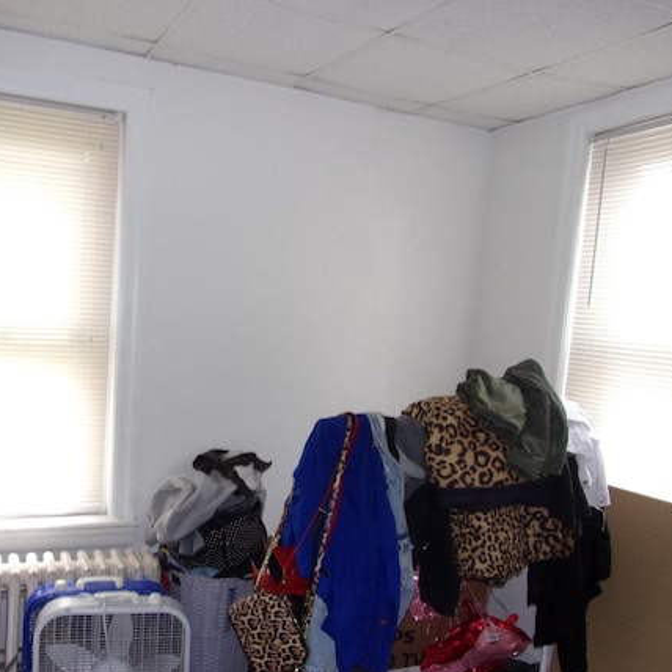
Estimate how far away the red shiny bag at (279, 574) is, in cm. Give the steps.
Edges: (255, 580), (310, 580)
Actual size ≈ 15.8 cm
Size in pixels = 310 − 255 = 55 px
Focal length ≈ 670 px
Distance = focal length × actual size / size in pixels = 670 × 15.8 / 55 = 192.5 cm
